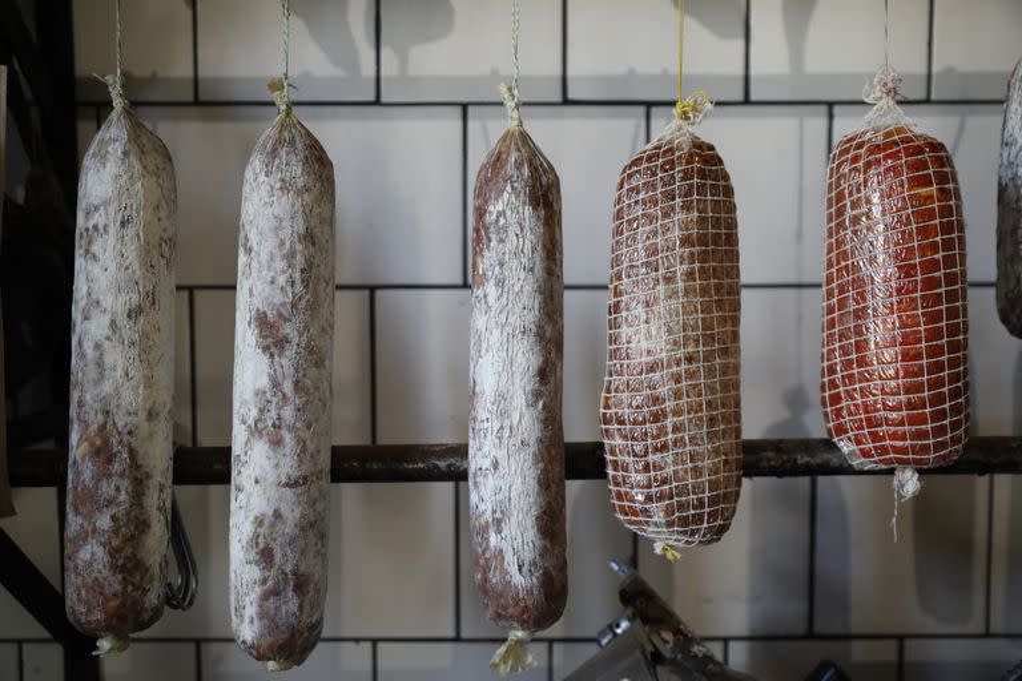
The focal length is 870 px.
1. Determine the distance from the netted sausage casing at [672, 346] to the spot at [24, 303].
24.7 inches
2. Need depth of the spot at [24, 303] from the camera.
33.3 inches
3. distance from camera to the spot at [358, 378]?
36.1 inches
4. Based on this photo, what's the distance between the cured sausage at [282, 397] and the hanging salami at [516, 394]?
6.7 inches
